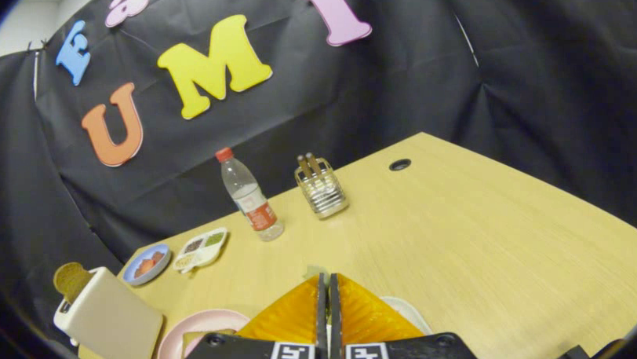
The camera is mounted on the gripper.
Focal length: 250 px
In this photo, of the white tray at x=409, y=311 and pixel x=276, y=182, the one closer to the camera is the white tray at x=409, y=311.
In this photo, of pixel x=338, y=104 and the wooden table at x=504, y=246, the one closer to the camera is the wooden table at x=504, y=246.
In this photo, of pixel x=484, y=220 and the small white divided dish at x=203, y=248, the one closer to the camera is pixel x=484, y=220.
